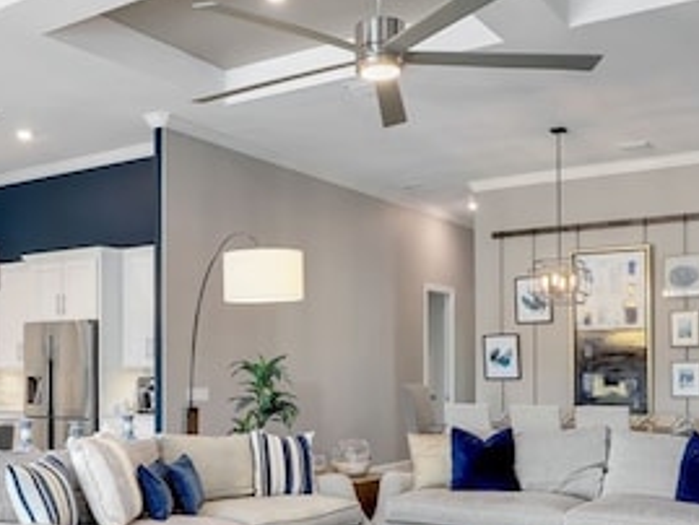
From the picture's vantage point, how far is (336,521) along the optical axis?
5.22 m

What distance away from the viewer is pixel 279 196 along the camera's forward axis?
28.1 ft

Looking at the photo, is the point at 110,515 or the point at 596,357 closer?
the point at 110,515

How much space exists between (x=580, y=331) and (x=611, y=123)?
2.35 m

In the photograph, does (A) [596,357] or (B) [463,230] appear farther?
(B) [463,230]

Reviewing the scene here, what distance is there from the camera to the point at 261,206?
27.3 feet

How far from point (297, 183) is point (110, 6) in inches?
163

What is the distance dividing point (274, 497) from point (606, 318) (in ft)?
16.0

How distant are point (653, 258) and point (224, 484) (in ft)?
17.3

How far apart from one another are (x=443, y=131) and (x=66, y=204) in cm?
346

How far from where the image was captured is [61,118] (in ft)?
23.0

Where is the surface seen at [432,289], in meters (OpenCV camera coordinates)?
(0.97, 0.36, 11.49)

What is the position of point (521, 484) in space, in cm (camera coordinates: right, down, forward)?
(104, 137, 578)

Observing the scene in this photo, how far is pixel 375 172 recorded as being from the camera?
931 centimetres

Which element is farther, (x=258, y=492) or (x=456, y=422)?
(x=456, y=422)

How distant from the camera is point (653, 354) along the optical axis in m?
8.88

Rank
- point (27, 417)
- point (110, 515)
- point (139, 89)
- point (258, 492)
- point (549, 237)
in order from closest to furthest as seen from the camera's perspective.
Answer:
point (110, 515) → point (258, 492) → point (139, 89) → point (27, 417) → point (549, 237)

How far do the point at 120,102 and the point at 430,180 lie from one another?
3.89 m

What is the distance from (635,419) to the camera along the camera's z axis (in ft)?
24.9

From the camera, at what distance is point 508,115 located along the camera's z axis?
7.33 metres

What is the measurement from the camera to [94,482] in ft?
13.6

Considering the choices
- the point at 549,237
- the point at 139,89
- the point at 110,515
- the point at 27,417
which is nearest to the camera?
the point at 110,515

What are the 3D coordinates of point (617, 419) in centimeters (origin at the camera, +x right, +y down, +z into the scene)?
(193, 117, 702)
